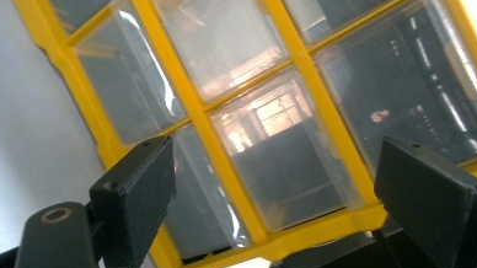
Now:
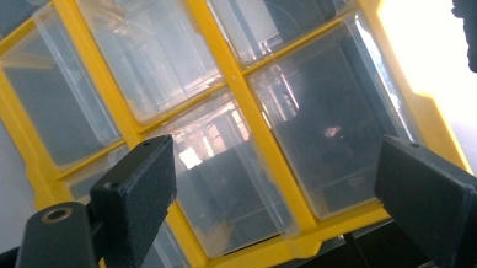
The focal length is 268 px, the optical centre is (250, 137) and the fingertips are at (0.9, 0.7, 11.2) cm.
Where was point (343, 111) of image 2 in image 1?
[412, 84]
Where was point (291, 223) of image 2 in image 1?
[356, 196]
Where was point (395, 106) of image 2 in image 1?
[469, 75]
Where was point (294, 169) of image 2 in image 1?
[359, 144]
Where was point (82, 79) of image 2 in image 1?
[152, 61]
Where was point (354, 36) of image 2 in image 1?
[428, 6]
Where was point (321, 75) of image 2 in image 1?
[391, 48]
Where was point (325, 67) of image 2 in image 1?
[395, 39]
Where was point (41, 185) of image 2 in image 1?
[111, 161]
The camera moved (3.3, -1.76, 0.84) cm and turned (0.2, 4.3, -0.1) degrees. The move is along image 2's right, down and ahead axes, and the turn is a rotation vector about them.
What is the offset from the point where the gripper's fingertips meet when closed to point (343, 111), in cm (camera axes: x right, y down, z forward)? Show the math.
Match in image 1: (412, 84)
Lens distortion: small
Without the rotation = (412, 84) rotated by (-0.2, -4.3, 0.1) degrees = (386, 87)
Disparity in x = 386 - 343 = 43 px
Pixels from centre = 386 - 250 = 136 px
Depth = (focal length * move right - pixels from centre * move ahead) / disparity = (268 * 3.3 - 136 * 0.84) / 43 = (884.4 - 114.24) / 43 = 770.16 / 43 = 17.9 cm
Right of the camera = (x - centre x) * depth / focal length = (343 - 250) * 17.9 / 268 = 6.2 cm
Down from the camera = (y - centre y) * depth / focal length = (111 - 137) * 17.9 / 268 = -1.7 cm
From the fingertips = (right, down, depth) - fingertips = (6.2, -1.7, 17.9) - (0.9, 0.7, 11.2) = (5.3, -2.4, 6.7) cm
Is that point where the fingertips would close? no
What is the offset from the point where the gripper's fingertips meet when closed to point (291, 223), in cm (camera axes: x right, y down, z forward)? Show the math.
Match in image 1: (356, 196)
Lens distortion: small
Without the rotation = (356, 196) rotated by (-0.2, -4.3, 0.1) degrees = (333, 196)
Disparity in x = 333 - 291 = 42 px
Pixels from centre = 333 - 250 = 83 px
Depth = (focal length * move right - pixels from centre * move ahead) / disparity = (268 * 3.3 - 83 * 0.84) / 42 = (884.4 - 69.72) / 42 = 814.68 / 42 = 19.4 cm
Right of the camera = (x - centre x) * depth / focal length = (291 - 250) * 19.4 / 268 = 3.0 cm
Down from the camera = (y - centre y) * depth / focal length = (223 - 137) * 19.4 / 268 = 6.2 cm
From the fingertips = (right, down, depth) - fingertips = (3.0, 6.2, 19.4) - (0.9, 0.7, 11.2) = (2.1, 5.5, 8.2) cm
Is that point where the fingertips would close? no
